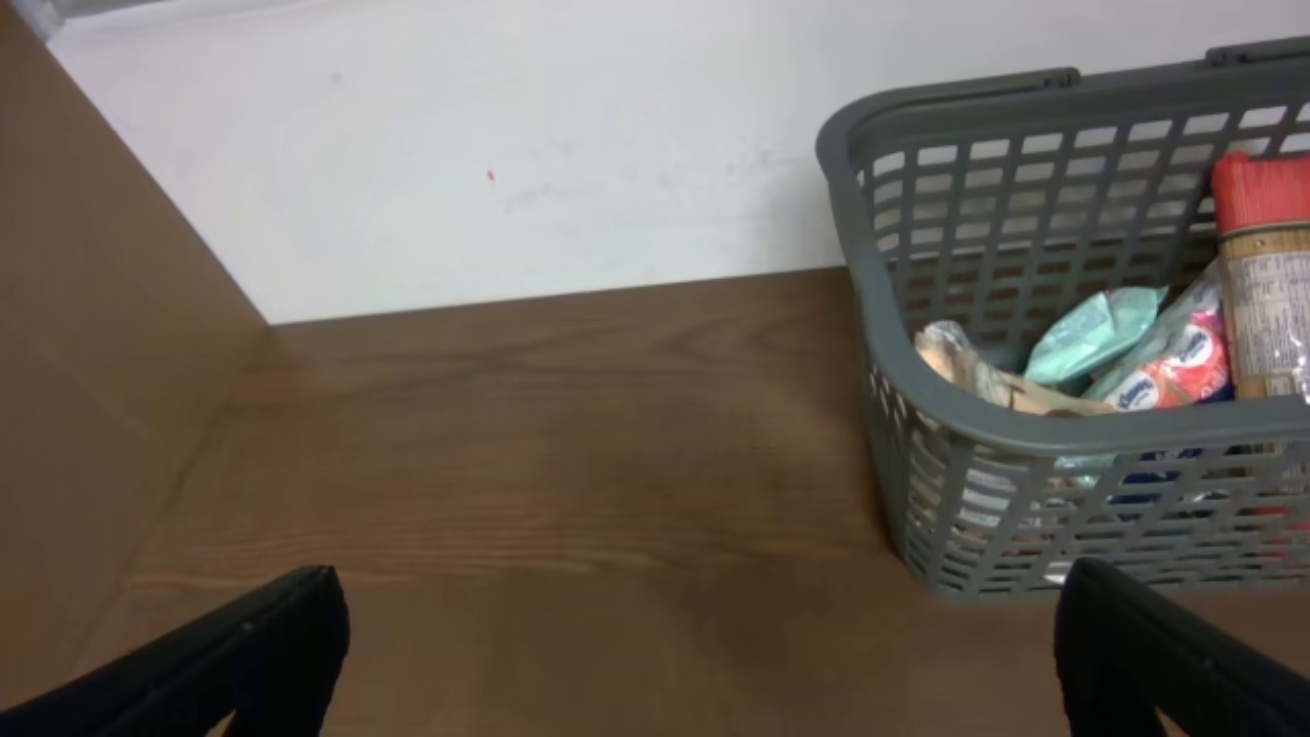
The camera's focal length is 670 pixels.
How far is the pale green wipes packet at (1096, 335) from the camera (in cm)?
50.2
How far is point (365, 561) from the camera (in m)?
0.589
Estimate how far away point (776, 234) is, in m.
0.724
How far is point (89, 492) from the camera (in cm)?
58.5
